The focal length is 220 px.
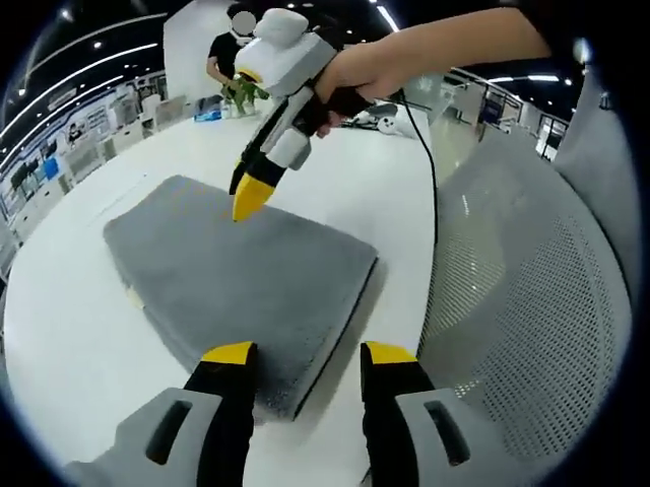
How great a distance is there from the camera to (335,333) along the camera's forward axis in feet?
0.45

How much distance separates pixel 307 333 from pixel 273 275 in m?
0.06

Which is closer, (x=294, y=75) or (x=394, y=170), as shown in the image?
(x=294, y=75)

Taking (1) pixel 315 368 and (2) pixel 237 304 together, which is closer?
(1) pixel 315 368

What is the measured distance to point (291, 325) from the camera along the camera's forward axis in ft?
0.45

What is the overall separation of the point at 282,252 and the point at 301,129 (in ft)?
0.35

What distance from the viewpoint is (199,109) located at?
2.438 feet

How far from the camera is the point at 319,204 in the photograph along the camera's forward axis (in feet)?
0.94

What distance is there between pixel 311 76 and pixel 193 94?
339.1 cm

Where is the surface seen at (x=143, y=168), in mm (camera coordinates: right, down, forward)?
(-477, -210, 408)

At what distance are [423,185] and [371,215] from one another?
0.16m

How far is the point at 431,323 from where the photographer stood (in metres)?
0.17

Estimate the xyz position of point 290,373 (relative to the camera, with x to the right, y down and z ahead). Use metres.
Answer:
(-0.018, 0.078, 0.114)

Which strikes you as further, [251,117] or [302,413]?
[251,117]

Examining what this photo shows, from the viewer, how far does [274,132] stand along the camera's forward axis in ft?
0.52

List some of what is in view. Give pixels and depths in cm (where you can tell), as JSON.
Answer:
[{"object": "black cable", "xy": [435, 187]}, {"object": "white table", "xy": [61, 355]}, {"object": "grey towel", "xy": [239, 289], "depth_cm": 15.6}]

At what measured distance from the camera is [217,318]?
137 mm

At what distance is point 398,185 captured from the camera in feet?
1.13
